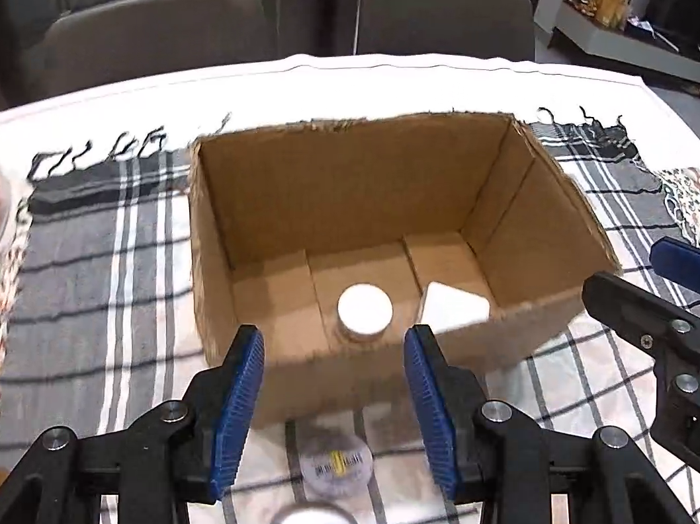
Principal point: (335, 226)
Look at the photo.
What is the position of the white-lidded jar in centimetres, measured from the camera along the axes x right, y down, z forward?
(2.3, 5.6, 29.1)
